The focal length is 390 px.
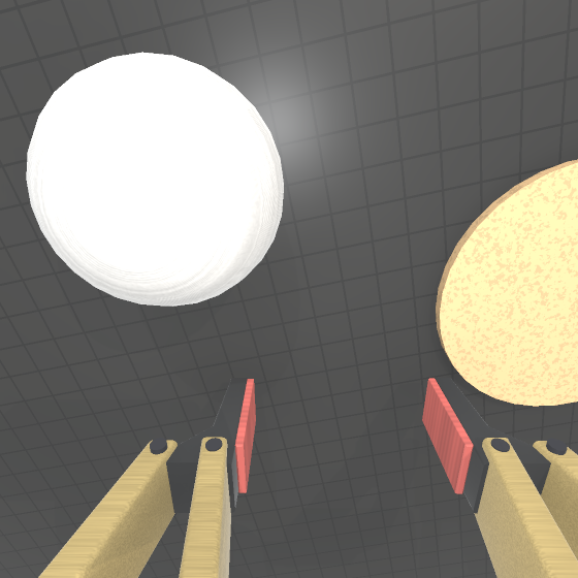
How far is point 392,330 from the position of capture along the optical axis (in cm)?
14.4

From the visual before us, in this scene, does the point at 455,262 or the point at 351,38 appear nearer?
the point at 351,38

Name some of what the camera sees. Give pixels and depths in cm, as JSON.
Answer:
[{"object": "coaster", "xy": [517, 293], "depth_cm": 13.4}, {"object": "ball", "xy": [155, 180], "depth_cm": 6.7}]

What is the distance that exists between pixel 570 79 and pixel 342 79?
0.215ft

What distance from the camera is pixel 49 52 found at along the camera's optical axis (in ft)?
0.350

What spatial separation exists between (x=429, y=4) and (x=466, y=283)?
0.082 m

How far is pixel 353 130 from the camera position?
11.6cm

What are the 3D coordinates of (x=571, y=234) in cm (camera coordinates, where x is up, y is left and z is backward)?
(1.8, -9.1, -12.5)

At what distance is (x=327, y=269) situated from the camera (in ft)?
0.438

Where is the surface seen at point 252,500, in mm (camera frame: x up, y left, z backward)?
(-97, 17, -179)

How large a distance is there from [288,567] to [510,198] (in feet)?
0.657

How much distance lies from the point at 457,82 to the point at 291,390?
0.118 m

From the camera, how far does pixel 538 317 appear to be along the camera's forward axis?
0.451ft

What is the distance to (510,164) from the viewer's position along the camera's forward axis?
0.120 m

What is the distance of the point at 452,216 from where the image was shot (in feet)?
0.415

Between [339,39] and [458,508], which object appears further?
[458,508]

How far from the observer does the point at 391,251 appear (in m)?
0.131

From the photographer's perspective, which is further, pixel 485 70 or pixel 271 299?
pixel 271 299
